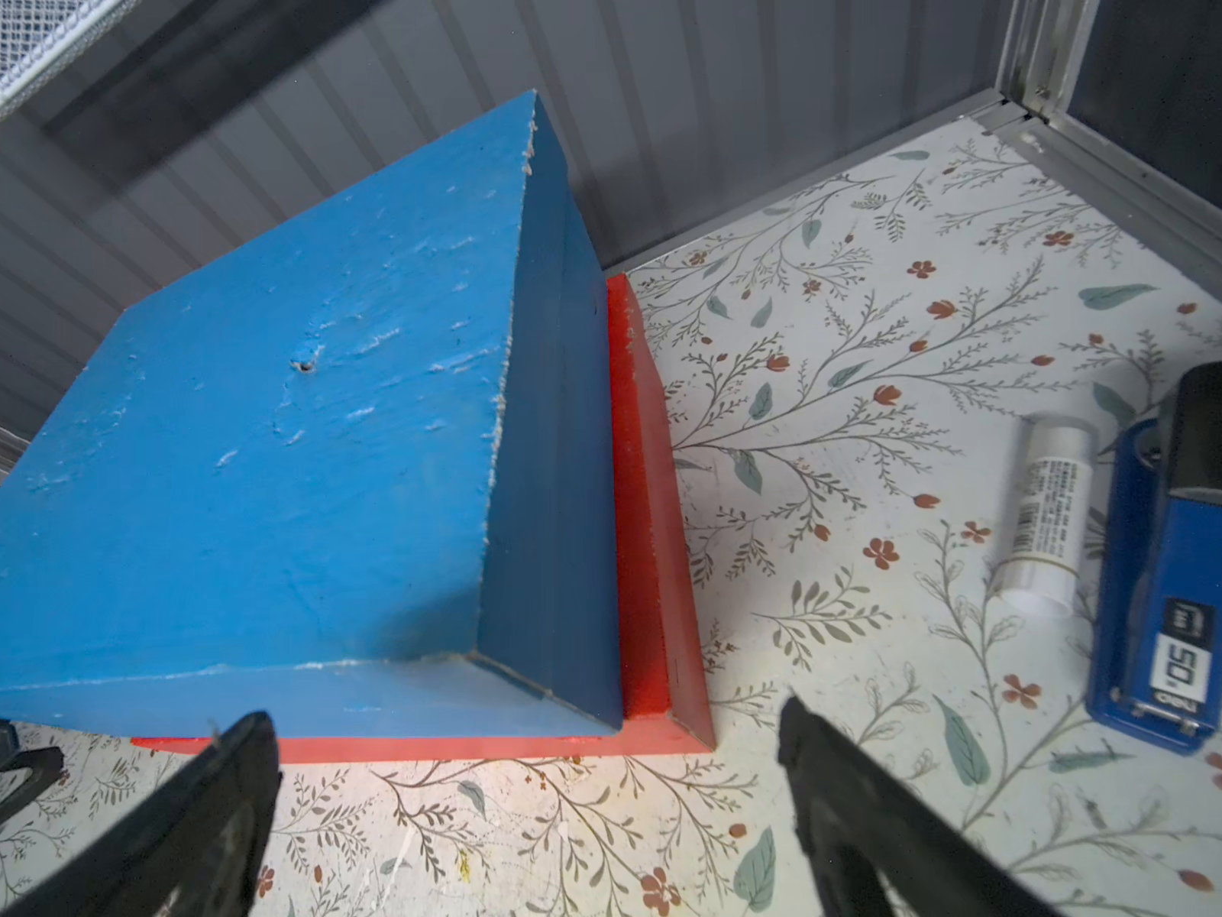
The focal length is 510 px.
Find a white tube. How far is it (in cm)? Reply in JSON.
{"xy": [1032, 587], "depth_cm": 24.1}
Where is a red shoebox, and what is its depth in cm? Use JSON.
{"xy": [665, 695], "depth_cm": 19.9}
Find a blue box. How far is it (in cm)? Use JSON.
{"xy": [299, 513], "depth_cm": 15.8}
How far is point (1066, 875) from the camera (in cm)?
20.9
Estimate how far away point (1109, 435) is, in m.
0.28
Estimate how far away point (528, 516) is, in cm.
15.0
